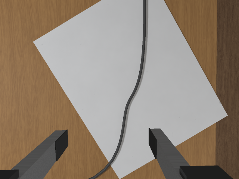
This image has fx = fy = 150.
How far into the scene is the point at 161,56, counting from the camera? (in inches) It's about 14.6 inches away.
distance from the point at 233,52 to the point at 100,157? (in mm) About 1287 millimeters.
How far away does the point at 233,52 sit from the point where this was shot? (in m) That's 1.140 meters.
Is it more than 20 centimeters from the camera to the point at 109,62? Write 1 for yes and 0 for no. 1
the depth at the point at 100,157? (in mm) Roughly 384 millimeters from the viewpoint.
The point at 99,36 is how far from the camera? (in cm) Depth: 36.3 centimeters.
